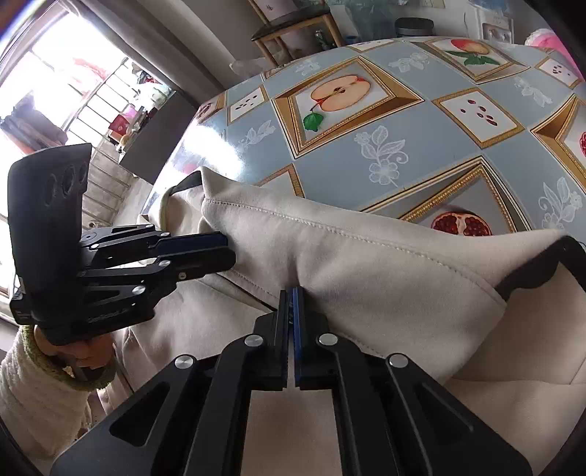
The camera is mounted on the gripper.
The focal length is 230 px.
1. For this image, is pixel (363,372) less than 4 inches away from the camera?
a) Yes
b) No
a) Yes
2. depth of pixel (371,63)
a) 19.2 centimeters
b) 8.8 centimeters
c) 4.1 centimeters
a) 19.2 centimeters
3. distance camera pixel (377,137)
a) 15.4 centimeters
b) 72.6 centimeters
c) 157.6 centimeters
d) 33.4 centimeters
a) 15.4 centimeters
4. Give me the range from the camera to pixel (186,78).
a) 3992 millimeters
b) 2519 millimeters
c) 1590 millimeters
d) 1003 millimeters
d) 1003 millimeters
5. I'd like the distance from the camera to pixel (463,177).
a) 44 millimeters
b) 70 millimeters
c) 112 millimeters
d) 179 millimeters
c) 112 millimeters
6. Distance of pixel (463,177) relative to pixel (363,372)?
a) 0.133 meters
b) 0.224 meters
a) 0.133 meters
